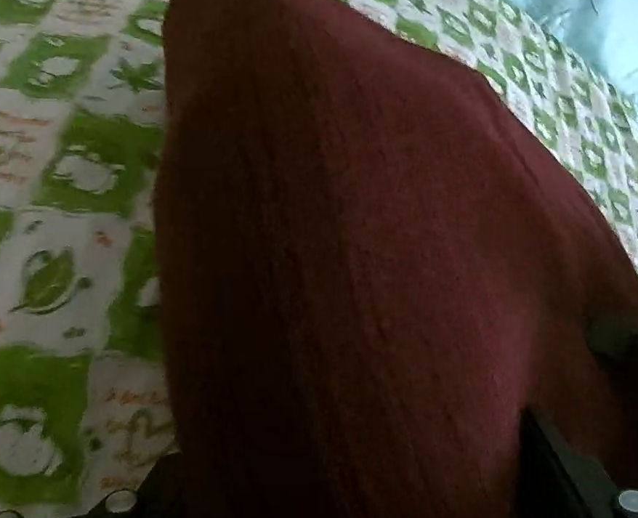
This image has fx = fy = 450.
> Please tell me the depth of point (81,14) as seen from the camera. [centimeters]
I'd estimate 17.2 centimeters.
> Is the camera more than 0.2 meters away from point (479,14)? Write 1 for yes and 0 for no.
1
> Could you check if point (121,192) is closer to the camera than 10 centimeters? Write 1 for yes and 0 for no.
0
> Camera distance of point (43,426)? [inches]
The camera is 4.0 inches from point (43,426).
